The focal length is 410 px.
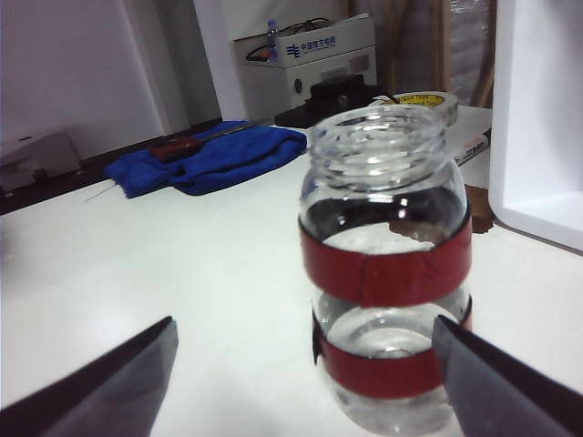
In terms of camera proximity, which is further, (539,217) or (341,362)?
(539,217)

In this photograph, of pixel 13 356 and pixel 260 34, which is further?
pixel 260 34

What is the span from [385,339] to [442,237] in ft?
0.136

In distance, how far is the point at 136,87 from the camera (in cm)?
351.0

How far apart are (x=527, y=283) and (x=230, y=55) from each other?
1954mm

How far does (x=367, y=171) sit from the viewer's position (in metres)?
0.131

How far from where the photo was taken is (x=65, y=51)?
3.144 metres

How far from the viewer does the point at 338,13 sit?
2.181 meters

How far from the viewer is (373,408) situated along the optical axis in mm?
174

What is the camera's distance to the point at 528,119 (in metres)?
0.280

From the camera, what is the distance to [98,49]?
326.8cm

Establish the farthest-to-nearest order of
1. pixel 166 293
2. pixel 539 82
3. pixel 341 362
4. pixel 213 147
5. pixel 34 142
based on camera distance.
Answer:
pixel 34 142
pixel 213 147
pixel 166 293
pixel 539 82
pixel 341 362

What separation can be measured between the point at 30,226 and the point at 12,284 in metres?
0.125

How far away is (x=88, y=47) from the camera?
322.3cm

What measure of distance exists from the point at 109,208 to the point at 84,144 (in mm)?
3379

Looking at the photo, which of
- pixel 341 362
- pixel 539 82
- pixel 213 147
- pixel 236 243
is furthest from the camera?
pixel 213 147

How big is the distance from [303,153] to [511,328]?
36.5 centimetres

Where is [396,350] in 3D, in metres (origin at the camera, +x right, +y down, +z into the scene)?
(0.036, 0.048, 0.148)

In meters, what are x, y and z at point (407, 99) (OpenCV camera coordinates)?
(0.164, -0.174, 0.613)

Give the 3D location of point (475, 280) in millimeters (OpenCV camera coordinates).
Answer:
(117, 41, 272)

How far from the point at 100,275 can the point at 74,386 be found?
29.8 centimetres

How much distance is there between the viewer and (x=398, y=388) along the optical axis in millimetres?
156

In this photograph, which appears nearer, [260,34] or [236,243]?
[236,243]
